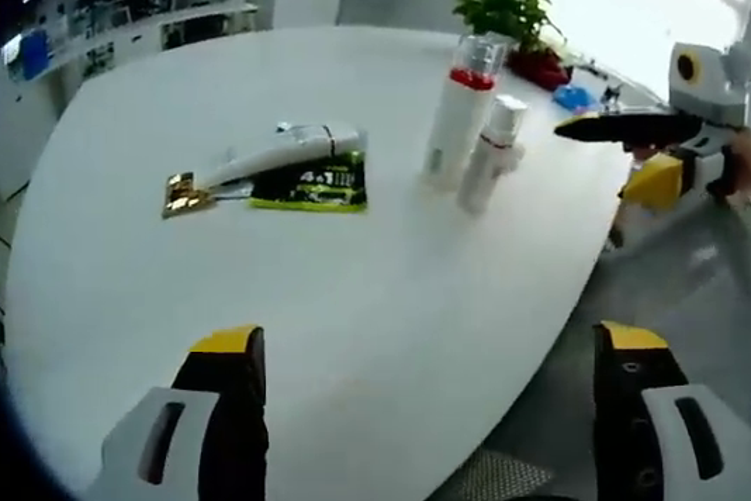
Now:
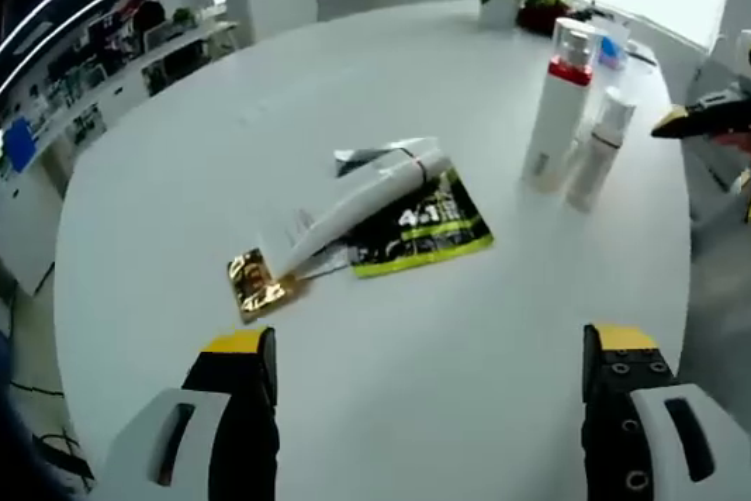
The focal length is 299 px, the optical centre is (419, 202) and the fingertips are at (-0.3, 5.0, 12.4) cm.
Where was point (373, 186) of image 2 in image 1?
[286, 146]
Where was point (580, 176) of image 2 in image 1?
[467, 175]
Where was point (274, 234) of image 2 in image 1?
[206, 162]
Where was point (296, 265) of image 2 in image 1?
[210, 186]
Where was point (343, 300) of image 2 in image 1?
[235, 219]
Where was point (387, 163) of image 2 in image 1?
[306, 133]
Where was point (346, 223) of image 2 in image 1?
[255, 167]
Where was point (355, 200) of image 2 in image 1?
[269, 152]
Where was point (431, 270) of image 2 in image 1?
[305, 216]
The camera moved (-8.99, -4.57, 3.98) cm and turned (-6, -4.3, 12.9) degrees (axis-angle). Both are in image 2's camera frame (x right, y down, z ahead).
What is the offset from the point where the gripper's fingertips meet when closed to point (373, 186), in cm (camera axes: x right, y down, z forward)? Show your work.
In image 1: (286, 146)
Lens distortion: too large to triangulate
Estimated depth ≈ 24.6 cm
Right of the camera = (x − centre x) × depth / focal length = (373 − 419) × 24.6 / 299 = -3.8 cm
Down from the camera = (y − centre y) × depth / focal length = (186 − 202) × 24.6 / 299 = -1.3 cm
Offset = (right, down, depth) − fingertips = (-3.8, -1.3, 24.6) − (-0.3, 5.0, 12.4) = (-3.5, -6.3, 12.2) cm
Between the fingers? no
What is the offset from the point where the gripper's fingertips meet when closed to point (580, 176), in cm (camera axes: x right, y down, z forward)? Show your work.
In image 1: (467, 175)
Lens distortion: too large to triangulate
Estimated depth ≈ 24.7 cm
Right of the camera ≈ 14.8 cm
Down from the camera ≈ -2.4 cm
Offset = (right, down, depth) − fingertips = (14.8, -2.4, 24.7) − (-0.3, 5.0, 12.4) = (15.1, -7.4, 12.3) cm
Between the fingers? no
